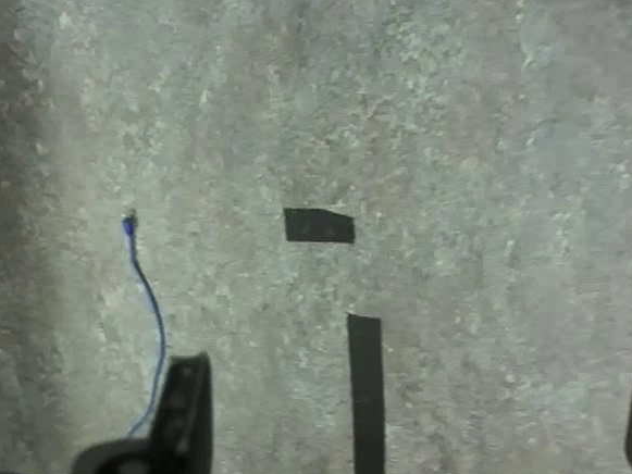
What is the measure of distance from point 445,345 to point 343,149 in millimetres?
311

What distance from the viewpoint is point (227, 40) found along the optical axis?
1071mm

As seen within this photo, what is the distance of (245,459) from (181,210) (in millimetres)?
445

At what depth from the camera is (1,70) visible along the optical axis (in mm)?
1193

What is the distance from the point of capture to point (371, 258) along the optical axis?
1120 millimetres

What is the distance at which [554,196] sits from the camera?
101.3 cm

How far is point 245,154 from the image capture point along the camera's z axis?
1121 millimetres

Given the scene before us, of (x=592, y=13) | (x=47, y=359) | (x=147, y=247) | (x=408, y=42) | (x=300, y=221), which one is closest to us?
(x=592, y=13)

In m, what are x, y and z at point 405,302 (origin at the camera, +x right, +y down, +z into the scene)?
(0.124, 0.093, 1.127)

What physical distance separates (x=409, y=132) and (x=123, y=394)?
686mm

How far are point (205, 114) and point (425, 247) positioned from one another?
0.36 metres

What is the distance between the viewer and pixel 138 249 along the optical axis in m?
1.24

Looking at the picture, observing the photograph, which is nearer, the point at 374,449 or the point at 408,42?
the point at 408,42

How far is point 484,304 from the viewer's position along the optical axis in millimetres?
1090

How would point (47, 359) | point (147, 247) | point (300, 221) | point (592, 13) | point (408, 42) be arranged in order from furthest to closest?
1. point (47, 359)
2. point (147, 247)
3. point (300, 221)
4. point (408, 42)
5. point (592, 13)

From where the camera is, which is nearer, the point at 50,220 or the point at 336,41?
the point at 336,41

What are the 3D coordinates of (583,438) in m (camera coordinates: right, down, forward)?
(0.367, 0.279, 1.111)

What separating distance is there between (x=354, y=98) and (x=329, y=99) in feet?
0.11

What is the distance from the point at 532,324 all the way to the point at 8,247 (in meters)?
0.85

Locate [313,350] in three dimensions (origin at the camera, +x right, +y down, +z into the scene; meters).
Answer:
(-0.004, 0.173, 1.203)

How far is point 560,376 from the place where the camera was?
1090 millimetres

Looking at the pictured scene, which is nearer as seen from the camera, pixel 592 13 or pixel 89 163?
pixel 592 13

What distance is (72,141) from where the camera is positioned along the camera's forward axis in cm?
120.0
